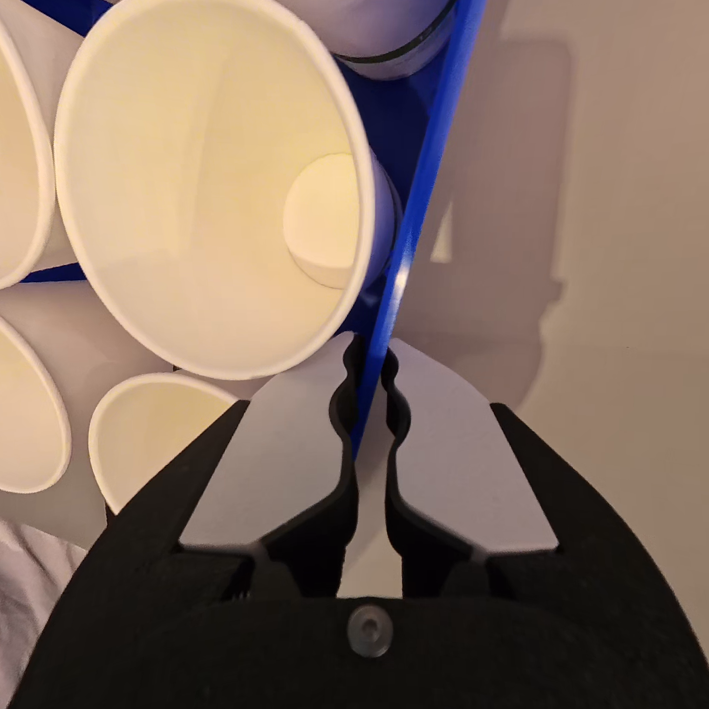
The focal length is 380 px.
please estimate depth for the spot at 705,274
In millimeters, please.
161 mm from the camera.
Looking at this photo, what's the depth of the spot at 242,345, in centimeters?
Estimated at 12.1 cm.
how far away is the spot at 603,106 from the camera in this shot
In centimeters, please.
15.4 cm or so.
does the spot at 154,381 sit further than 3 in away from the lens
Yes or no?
yes
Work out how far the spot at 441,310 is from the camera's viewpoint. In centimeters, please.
I'd estimate 20.1 cm.
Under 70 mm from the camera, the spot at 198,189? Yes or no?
no
